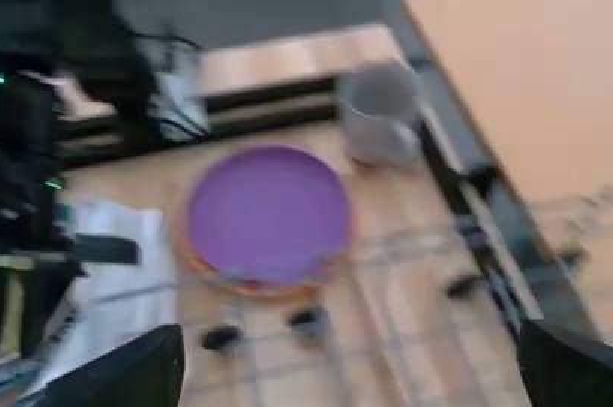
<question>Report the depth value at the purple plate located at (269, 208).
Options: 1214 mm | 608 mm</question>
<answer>608 mm</answer>
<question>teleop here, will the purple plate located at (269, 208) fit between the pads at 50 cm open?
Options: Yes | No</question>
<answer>Yes</answer>
